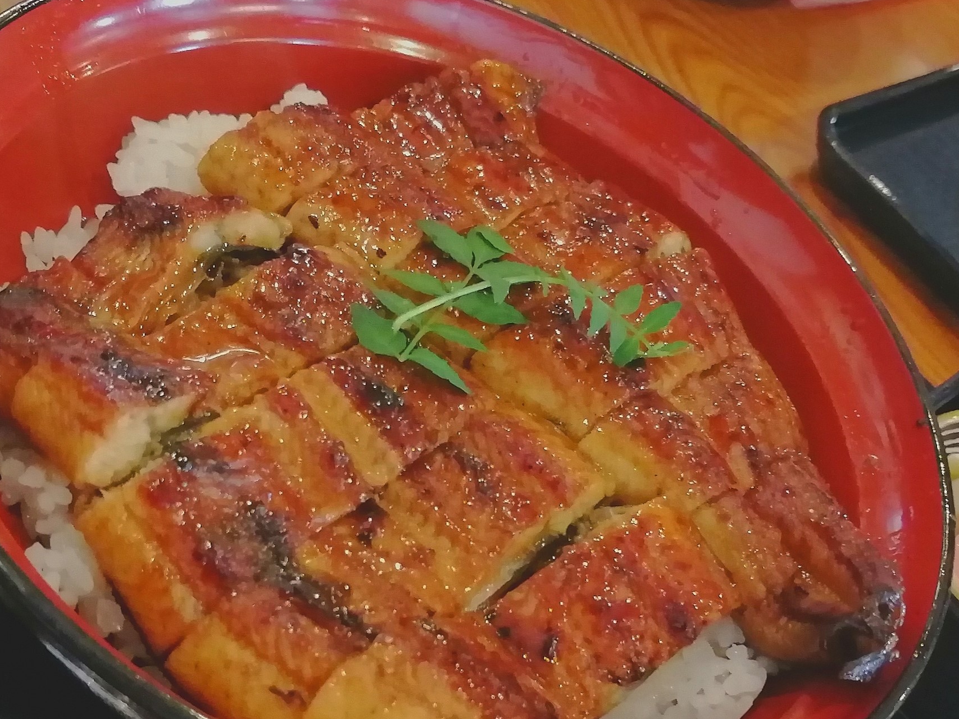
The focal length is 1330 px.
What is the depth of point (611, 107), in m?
0.287
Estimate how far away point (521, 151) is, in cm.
27.1
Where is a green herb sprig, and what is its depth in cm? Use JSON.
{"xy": [495, 308], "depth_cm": 23.2}
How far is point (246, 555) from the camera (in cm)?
20.1
